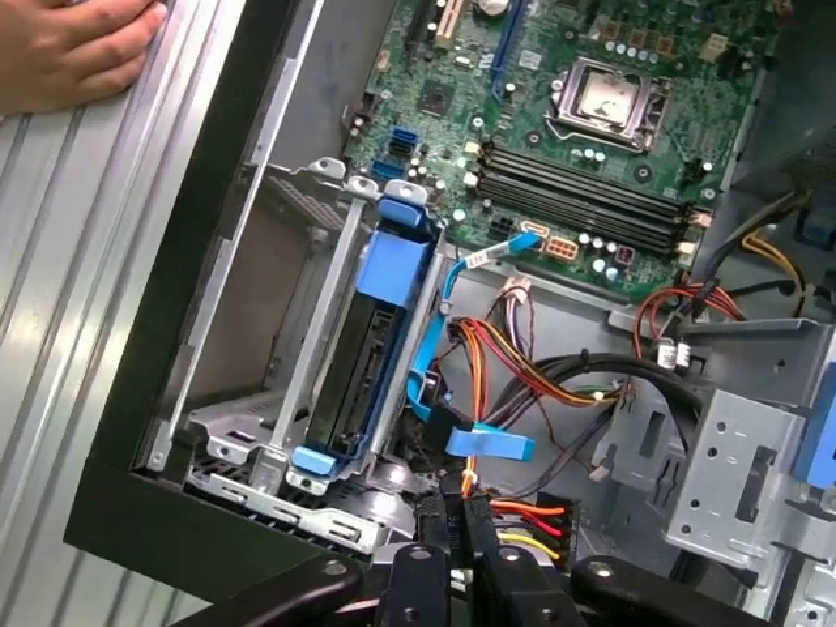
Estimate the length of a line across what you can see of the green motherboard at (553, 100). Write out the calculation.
Actual size ≈ 25.0 cm
Opposite edges: (384, 40), (729, 163)
Apparent size = √((729 - 384)² + (163 - 40)²) = 366 px
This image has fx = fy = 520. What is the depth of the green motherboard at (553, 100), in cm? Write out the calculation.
Distance = focal length · actual size / apparent size = 520 · 25.0 / 366 = 35.5 cm
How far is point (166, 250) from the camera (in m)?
0.202
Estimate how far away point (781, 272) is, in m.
0.344
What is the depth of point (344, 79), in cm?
32.6
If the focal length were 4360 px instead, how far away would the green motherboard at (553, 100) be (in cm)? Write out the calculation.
Distance = focal length · actual size / apparent size = 4360 · 25.0 / 366 = 297.8 cm
